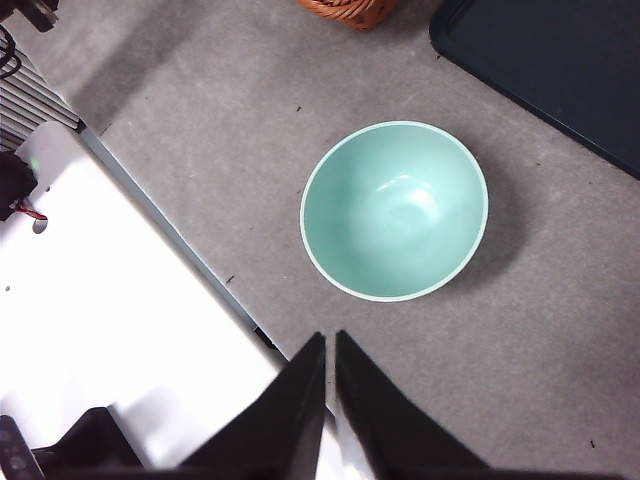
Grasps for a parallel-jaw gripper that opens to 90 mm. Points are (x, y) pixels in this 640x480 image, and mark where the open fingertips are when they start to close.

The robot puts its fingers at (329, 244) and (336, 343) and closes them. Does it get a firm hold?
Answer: No

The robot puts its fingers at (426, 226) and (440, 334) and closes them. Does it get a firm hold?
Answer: Yes

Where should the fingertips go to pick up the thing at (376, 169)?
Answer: [[369, 121], [384, 210]]

